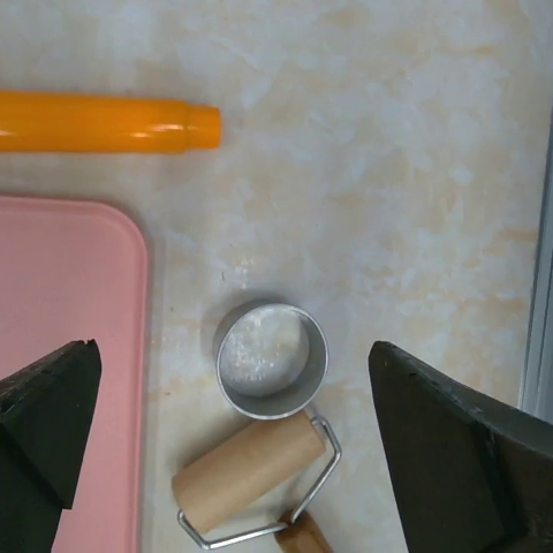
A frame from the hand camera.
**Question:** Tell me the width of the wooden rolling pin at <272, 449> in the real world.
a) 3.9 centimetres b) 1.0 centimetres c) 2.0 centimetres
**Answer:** a) 3.9 centimetres

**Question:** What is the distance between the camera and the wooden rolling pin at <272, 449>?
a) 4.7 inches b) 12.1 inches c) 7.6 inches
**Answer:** b) 12.1 inches

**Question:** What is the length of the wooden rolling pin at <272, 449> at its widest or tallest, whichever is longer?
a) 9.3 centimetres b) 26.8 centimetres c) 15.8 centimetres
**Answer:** a) 9.3 centimetres

